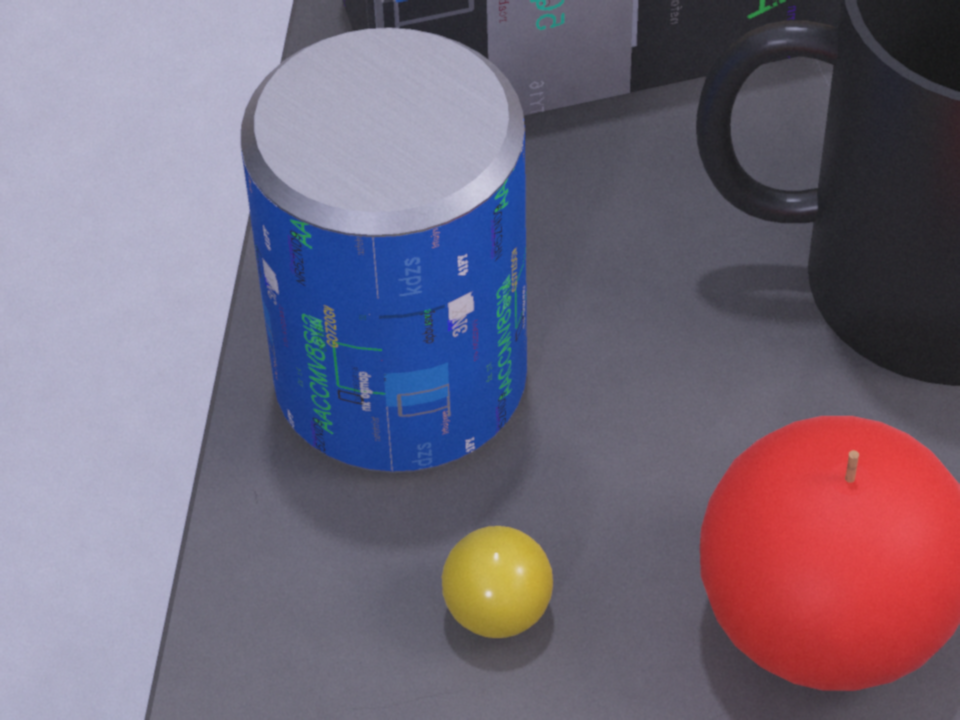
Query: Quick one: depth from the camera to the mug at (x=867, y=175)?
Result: 67.4 centimetres from the camera.
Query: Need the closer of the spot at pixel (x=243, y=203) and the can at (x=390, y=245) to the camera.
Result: The can at (x=390, y=245) is closest.
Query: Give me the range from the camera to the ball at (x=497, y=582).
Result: Its depth is about 64.7 centimetres.
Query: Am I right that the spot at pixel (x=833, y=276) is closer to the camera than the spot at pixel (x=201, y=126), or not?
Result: yes
